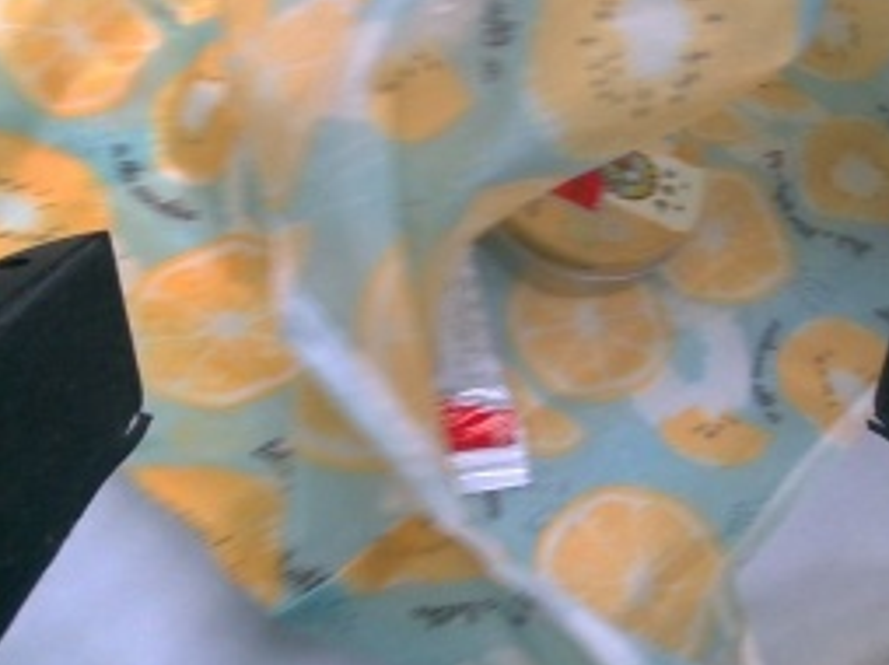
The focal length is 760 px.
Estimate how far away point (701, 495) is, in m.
0.207
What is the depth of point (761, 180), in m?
0.253
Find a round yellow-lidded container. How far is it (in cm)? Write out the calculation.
Position in the image: (607, 225)
Edge pixels: (523, 273), (698, 178)
Span in pixels = √((698 - 523)² + (273 - 178)²) = 199 px
Real span ≈ 6.0 cm
Depth = focal length · real span / span in pixels = 760 · 6.0 / 199 = 22.9 cm
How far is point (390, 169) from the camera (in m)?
0.130
